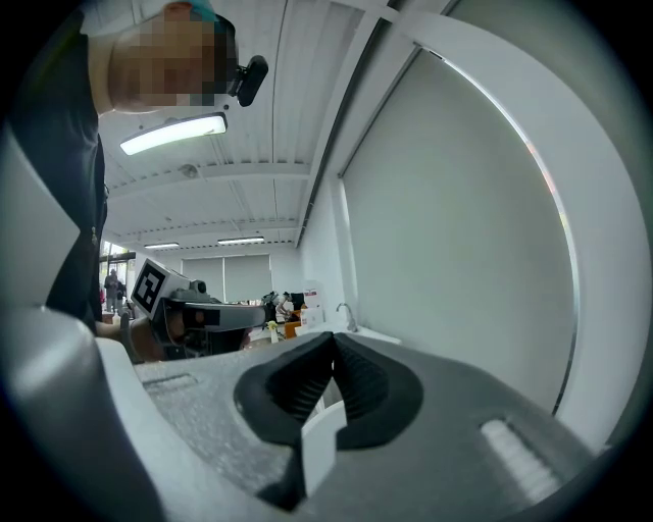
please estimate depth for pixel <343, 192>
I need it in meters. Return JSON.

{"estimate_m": 1.913}

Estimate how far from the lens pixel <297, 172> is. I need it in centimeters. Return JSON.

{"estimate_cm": 209.0}

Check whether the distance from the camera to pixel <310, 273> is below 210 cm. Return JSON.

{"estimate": false}

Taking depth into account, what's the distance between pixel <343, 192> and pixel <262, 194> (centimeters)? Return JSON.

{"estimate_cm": 162.3}

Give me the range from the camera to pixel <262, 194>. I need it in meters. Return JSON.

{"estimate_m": 2.630}

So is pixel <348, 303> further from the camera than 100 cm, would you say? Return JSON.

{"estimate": true}

